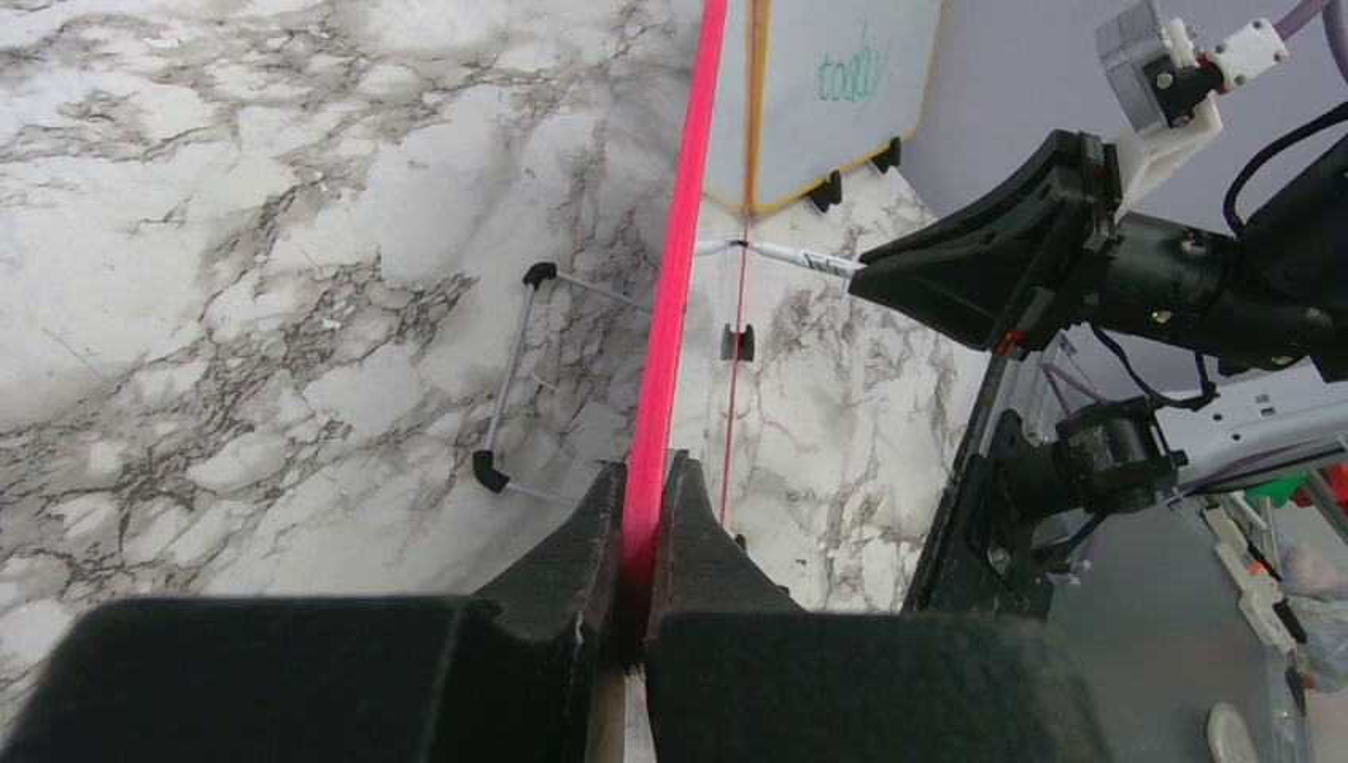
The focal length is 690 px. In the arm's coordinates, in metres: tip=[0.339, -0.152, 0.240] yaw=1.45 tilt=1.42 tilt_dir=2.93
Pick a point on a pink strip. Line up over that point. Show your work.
Pink strip: pixel (638, 515)
Spot straight below the gripper: (405, 638)
Error right in the image: about -0.018 m, ignoring height (the point only appears right of the landing spot because of the viewpoint)
Error up in the image: about -0.021 m, ignoring height (the point only appears above the landing spot because of the viewpoint)
Image right, in the arm's axes = (cos(yaw), sin(yaw)) = (cos(1.45), sin(1.45)) = (0.121, 0.993)
Image up, in the arm's axes = (-sin(yaw), cos(yaw)) = (-0.993, 0.121)
Move = error right * image right + error up * image up = -0.018 * (0.121, 0.993) + (-0.021) * (-0.993, 0.121) = (0.019, -0.020) m
Goal = tip + move = (0.339, -0.152) + (0.019, -0.020) = (0.358, -0.172) m
Length of the move = sqrt(0.019^2 + (-0.020)^2) = 0.028 m
Lined up to begin with (within 0.02 m)? 0.028 >= 0.02, so no
